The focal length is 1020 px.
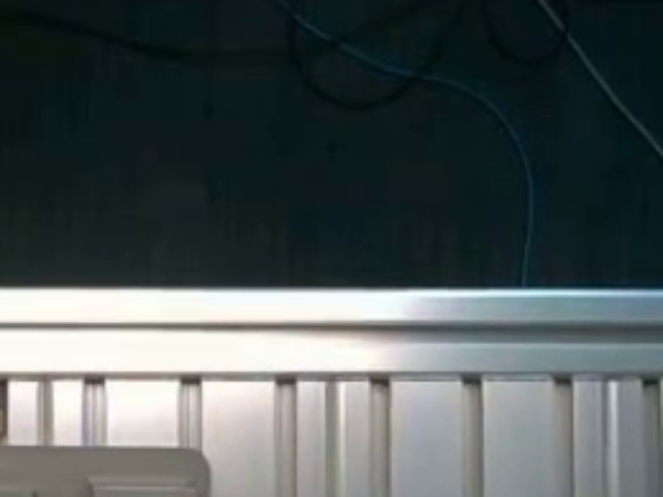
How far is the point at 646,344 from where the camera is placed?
0.455m

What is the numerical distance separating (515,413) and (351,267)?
2.703 feet

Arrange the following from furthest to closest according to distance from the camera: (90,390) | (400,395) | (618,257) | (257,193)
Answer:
(618,257), (257,193), (400,395), (90,390)

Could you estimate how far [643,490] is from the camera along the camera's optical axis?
444 mm

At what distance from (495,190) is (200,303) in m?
0.933

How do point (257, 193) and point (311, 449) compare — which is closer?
point (311, 449)

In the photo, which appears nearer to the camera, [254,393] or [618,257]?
[254,393]

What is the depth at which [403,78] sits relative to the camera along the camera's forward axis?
1310mm

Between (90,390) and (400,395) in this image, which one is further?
(400,395)

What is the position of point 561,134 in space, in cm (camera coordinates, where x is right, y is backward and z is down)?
(27.6, -133.8, -13.5)

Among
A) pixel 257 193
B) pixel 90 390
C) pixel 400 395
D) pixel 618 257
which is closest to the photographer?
pixel 90 390

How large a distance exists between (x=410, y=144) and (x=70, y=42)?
0.432 metres

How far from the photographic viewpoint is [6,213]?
117.6 cm

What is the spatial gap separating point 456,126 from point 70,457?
985 millimetres

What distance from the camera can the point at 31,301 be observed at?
0.403 meters

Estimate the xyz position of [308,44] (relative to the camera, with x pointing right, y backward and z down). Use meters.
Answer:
(-0.033, -1.291, -0.245)

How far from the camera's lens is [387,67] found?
1.307m

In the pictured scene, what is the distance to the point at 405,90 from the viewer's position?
1308 mm

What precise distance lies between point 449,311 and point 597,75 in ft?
3.234

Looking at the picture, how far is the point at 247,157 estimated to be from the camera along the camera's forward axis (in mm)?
1252

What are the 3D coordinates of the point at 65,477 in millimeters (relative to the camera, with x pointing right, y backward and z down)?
(-105, -386, 91)

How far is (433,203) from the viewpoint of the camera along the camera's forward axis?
1293 mm

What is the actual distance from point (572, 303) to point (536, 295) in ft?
0.052
